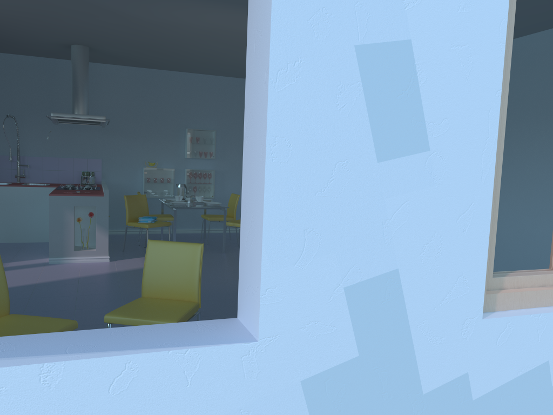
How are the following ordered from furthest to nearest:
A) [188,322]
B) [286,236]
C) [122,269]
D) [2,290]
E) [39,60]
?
[39,60], [122,269], [2,290], [188,322], [286,236]

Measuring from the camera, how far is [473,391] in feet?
5.10

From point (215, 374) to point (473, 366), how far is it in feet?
2.81

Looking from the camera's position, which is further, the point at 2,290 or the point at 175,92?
the point at 175,92

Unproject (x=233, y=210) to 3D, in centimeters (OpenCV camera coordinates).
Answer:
(-61, 4, 686)

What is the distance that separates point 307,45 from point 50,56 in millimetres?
6439

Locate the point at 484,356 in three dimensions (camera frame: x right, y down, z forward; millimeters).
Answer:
(675, 485, 1556)

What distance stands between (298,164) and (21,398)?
2.79ft

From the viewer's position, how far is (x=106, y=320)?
2.43 metres

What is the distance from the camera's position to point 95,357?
112cm

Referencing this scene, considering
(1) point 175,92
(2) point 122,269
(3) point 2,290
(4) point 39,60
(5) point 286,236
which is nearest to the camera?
(5) point 286,236

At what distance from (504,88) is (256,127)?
87cm

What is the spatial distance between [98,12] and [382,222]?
4.09 meters

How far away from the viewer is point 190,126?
24.5 feet

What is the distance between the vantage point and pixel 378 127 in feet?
4.36

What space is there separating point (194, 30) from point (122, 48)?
1.45m

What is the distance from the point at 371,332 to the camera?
139 cm

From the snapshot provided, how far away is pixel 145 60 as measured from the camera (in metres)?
6.57

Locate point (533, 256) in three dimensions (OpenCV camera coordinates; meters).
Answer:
(2.28, 0.44, 4.25)

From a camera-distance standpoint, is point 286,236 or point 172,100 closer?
point 286,236

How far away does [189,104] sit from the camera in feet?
24.4

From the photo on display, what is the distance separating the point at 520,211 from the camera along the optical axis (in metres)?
4.40

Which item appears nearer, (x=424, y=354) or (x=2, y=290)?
(x=424, y=354)
